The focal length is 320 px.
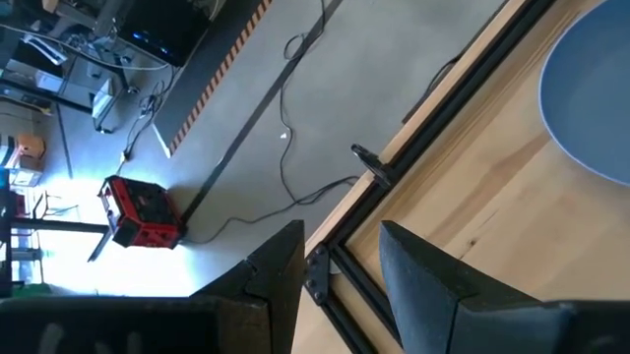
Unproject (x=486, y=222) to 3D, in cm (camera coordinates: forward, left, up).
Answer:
(34.4, -18.4, -4.7)

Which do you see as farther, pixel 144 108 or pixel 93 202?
pixel 93 202

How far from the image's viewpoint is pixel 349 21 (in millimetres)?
1657

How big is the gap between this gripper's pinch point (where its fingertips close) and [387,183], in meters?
0.293

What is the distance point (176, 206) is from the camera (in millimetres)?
2234

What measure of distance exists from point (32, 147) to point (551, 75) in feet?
18.071

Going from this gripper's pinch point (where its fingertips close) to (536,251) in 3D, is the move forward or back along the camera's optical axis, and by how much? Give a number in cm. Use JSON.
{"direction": "forward", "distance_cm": 20.4}

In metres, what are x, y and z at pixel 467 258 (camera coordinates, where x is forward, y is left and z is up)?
(0.348, -0.165, -0.086)

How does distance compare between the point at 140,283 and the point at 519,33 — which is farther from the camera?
the point at 140,283

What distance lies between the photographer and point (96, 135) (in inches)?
132.09

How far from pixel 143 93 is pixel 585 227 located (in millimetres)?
3304

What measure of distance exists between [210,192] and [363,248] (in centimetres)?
179.2

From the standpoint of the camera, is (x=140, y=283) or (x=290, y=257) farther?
(x=140, y=283)

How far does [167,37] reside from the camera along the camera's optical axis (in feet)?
7.847

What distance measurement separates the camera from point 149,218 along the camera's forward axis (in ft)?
6.298

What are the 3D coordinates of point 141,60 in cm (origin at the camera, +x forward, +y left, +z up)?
(301.1, 167.5, 113.8)

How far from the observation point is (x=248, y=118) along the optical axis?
197.1 centimetres

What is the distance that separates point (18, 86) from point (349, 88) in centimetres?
350.7

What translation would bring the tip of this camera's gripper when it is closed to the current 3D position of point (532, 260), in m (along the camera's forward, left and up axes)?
(0.205, -0.204, -0.061)

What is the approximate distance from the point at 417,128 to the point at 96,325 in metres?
0.395

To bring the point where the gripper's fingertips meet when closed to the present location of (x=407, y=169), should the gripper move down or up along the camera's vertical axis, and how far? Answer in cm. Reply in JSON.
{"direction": "up", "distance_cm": 3.2}

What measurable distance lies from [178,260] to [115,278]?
2.798 ft

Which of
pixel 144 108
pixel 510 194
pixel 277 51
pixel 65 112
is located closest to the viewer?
pixel 510 194

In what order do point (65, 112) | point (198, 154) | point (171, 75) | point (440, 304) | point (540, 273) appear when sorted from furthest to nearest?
point (65, 112)
point (171, 75)
point (198, 154)
point (540, 273)
point (440, 304)

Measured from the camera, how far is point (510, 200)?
0.336 metres

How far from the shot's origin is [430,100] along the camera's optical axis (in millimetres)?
401

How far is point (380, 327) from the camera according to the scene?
1.227ft
